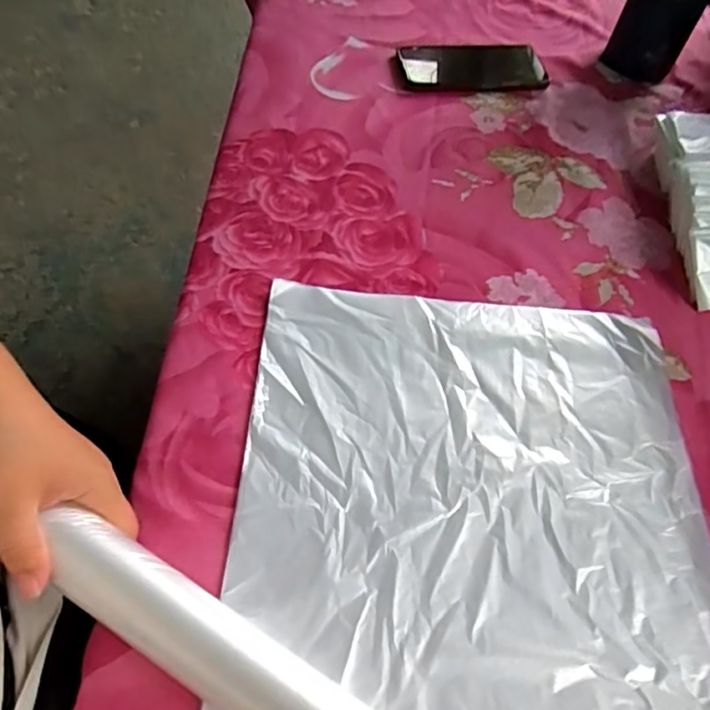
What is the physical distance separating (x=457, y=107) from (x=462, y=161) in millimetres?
80

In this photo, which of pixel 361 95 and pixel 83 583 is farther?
pixel 361 95

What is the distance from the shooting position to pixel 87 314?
1.084 m

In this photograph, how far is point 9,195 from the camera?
4.044ft

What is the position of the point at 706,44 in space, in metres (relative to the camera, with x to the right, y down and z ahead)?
(0.417, -0.368, 0.653)

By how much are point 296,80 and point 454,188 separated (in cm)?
21.3

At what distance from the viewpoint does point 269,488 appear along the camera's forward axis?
357 millimetres

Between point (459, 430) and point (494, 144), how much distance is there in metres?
0.317

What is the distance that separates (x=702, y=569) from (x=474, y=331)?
0.707ft

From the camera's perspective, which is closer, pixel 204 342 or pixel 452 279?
pixel 204 342

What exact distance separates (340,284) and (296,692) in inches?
11.22

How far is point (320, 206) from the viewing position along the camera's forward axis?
491mm

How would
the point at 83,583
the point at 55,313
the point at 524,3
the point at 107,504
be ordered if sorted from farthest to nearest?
the point at 55,313 > the point at 524,3 > the point at 107,504 > the point at 83,583

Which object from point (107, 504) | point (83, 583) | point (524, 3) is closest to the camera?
point (83, 583)

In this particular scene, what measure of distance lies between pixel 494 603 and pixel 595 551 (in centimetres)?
7.6

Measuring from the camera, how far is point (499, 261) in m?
0.474

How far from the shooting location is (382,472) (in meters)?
0.368

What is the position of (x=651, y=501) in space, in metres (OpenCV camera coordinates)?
(0.199, 0.098, 0.369)

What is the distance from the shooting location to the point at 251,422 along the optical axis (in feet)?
1.240

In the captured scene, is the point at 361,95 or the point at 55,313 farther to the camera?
the point at 55,313

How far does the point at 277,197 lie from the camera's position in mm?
498

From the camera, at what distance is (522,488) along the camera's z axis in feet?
1.207

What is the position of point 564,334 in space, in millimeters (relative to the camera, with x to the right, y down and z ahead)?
(166, -16, 436)
